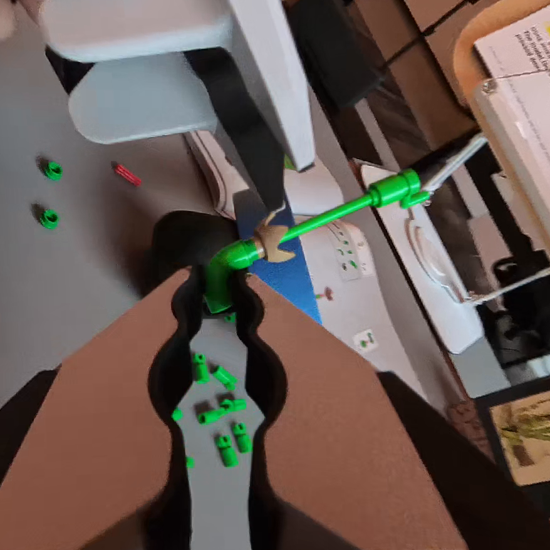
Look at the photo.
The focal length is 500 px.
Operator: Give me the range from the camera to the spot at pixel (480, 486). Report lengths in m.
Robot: Roughly 0.074 m from the viewpoint.
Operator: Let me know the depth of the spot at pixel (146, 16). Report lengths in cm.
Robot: 13.1 cm from the camera.
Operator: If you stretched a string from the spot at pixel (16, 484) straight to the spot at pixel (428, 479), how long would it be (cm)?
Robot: That's roughly 6.0 cm.
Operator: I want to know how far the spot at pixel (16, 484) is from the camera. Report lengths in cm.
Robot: That's 6.8 cm.
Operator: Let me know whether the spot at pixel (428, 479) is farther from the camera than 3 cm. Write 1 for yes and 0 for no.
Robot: 1
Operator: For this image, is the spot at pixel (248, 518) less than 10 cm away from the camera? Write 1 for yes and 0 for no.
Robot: 0
